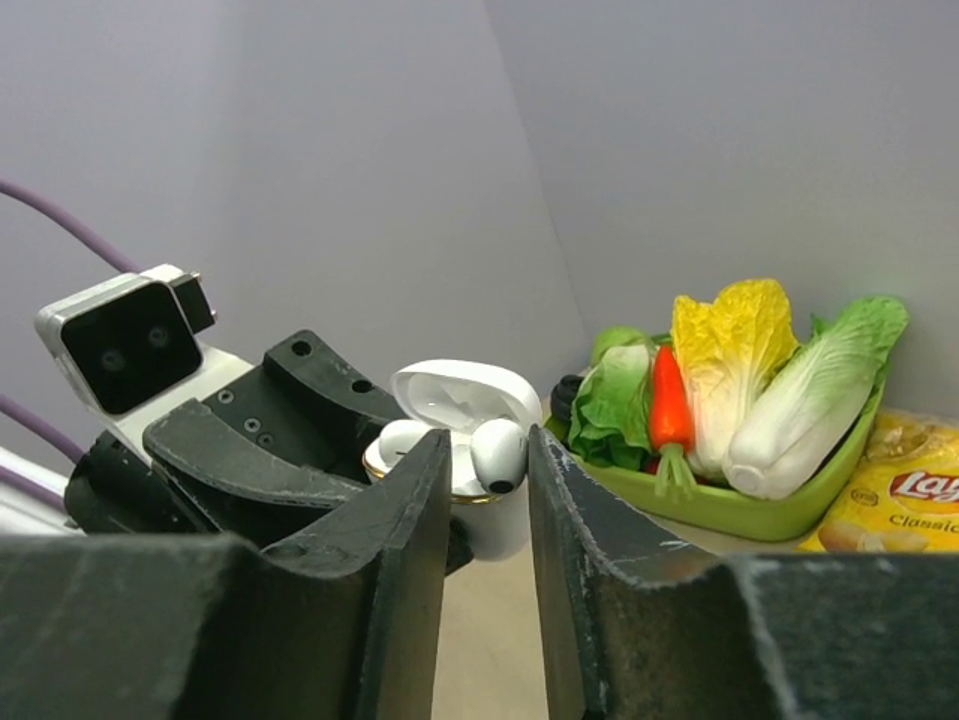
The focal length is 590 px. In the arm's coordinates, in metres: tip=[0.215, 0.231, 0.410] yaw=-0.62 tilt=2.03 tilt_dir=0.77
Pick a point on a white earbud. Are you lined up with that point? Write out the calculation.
White earbud: at (498, 443)
Going straight down, the gripper lands at: (485, 440)
Offset right in the image ≈ 0.003 m
Offset up in the image ≈ -0.005 m
Image right, in the arm's axes = (cos(yaw), sin(yaw)) = (cos(-0.62), sin(-0.62)) = (0.814, -0.581)
Image up, in the arm's axes = (-sin(yaw), cos(yaw)) = (0.581, 0.814)
Move = offset right × image right + offset up × image up = 0.003 × (0.814, -0.581) + (-0.005) × (0.581, 0.814) = (0.000, -0.006) m
Goal = tip + move = (0.215, 0.231) + (0.000, -0.006) = (0.215, 0.225) m
Length of the move = √(0.000² + (-0.006)²) = 0.006 m
Lined up (within 0.02 m)? 0.006 < 0.02, so yes
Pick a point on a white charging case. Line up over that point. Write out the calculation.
White charging case: at (451, 396)
Going straight down, the gripper lands at: (485, 440)
Offset right in the image ≈ -0.008 m
Offset up in the image ≈ 0.022 m
Image right, in the arm's axes = (cos(yaw), sin(yaw)) = (cos(-0.62), sin(-0.62)) = (0.814, -0.581)
Image up, in the arm's axes = (-sin(yaw), cos(yaw)) = (0.581, 0.814)
Move = offset right × image right + offset up × image up = -0.008 × (0.814, -0.581) + 0.022 × (0.581, 0.814) = (0.006, 0.023) m
Goal = tip + move = (0.215, 0.231) + (0.006, 0.023) = (0.221, 0.254) m
Length of the move = √(0.006² + 0.023²) = 0.024 m
Lined up to begin with (within 0.02 m)? 0.024 ≥ 0.02, so no
